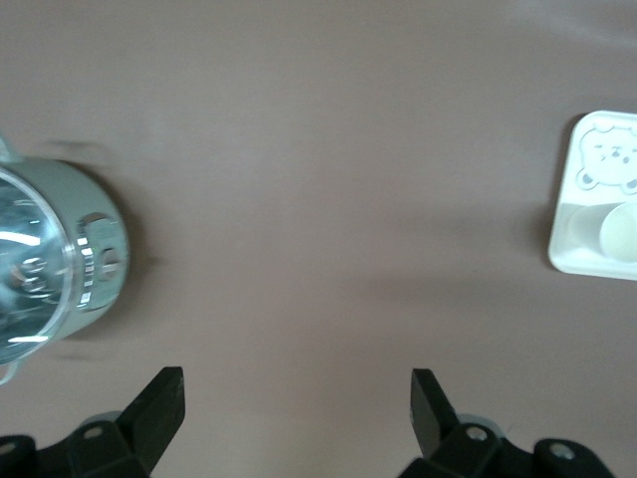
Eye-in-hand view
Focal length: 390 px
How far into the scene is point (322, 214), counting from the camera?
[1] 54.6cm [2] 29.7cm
1

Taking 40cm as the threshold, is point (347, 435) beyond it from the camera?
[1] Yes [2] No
1

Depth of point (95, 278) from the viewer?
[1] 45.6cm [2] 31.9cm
1

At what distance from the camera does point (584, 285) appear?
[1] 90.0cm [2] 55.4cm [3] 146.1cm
2

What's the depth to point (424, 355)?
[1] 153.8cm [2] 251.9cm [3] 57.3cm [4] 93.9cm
3

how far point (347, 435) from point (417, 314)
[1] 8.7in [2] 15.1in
1

